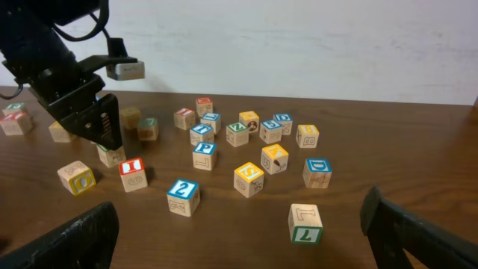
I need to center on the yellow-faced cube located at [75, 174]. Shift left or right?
left
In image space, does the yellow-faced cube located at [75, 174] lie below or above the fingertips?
above
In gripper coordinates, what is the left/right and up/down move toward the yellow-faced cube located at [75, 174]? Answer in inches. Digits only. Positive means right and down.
[-8.2, 4.2]
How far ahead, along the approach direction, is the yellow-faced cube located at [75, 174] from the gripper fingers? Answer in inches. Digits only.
7.4
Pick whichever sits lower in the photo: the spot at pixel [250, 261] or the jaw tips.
the spot at pixel [250, 261]
